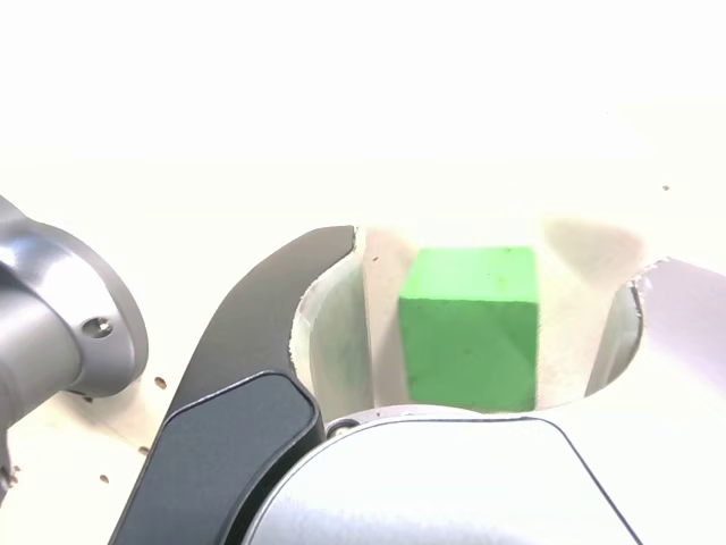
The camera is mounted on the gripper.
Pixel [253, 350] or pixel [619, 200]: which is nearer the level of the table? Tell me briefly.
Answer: Pixel [619, 200] is lower.
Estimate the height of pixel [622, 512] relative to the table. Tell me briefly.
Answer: Its height is 115mm.
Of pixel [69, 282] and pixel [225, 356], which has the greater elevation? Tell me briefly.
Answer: It's pixel [225, 356].
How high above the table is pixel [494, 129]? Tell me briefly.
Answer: Its height is 0mm.
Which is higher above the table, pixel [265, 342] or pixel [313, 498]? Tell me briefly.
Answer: It's pixel [313, 498].
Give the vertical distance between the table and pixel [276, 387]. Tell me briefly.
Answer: Its height is 106mm.
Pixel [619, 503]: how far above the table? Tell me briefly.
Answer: Its height is 114mm.
